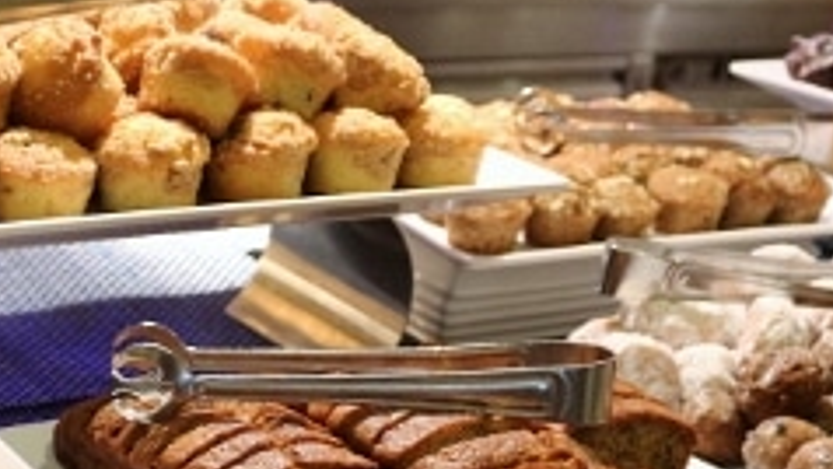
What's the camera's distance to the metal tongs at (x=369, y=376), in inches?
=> The camera is 43.1 inches from the metal tongs at (x=369, y=376).
